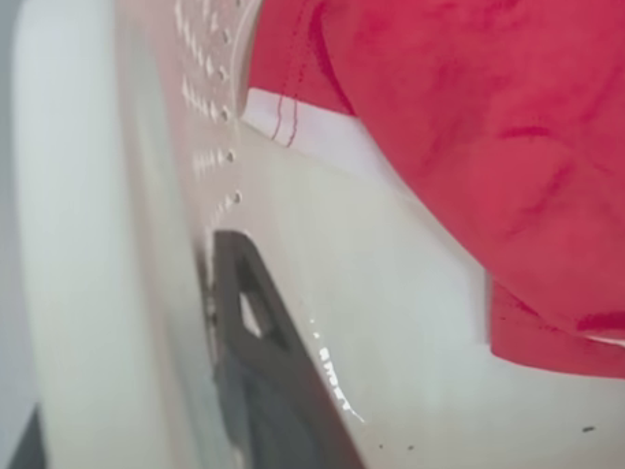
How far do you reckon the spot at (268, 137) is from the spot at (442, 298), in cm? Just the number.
7.3
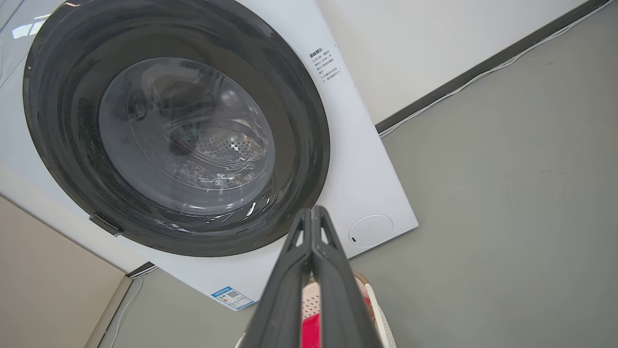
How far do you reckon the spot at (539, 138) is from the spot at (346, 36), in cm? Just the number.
64.9
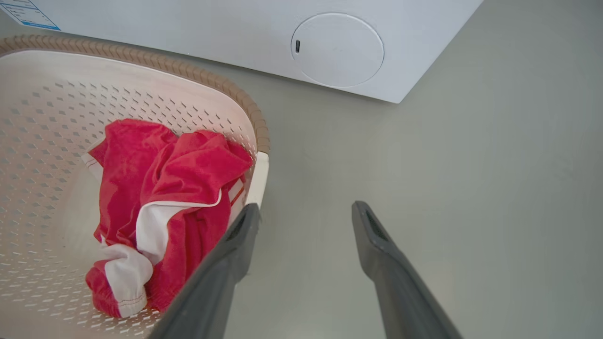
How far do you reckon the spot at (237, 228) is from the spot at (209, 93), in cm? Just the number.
16.5
